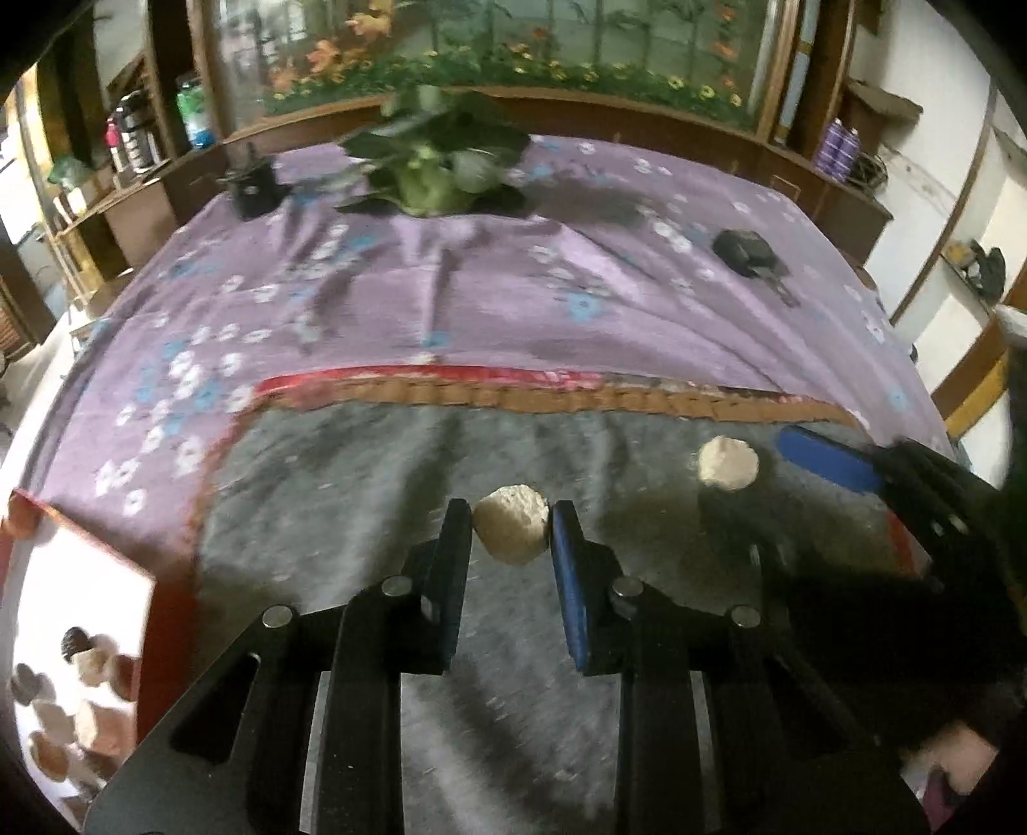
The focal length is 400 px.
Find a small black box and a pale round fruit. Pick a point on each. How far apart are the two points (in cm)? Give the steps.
Small black box: at (253, 187), depth ≈ 30.7 cm
Pale round fruit: at (512, 532), depth ≈ 12.0 cm
Gap across the image ≈ 39.8 cm
Depth gap = 30.7 − 12.0 = 18.7 cm
Distance = √(gap across the image² + depth gap²) = √(39.8² + 18.7²) = 44.0 cm
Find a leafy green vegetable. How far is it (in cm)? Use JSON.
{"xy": [430, 167], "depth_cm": 26.1}
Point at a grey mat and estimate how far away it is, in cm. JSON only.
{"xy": [359, 501], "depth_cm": 15.8}
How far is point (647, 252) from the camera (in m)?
0.286
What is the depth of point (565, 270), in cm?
26.3
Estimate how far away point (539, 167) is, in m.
0.384
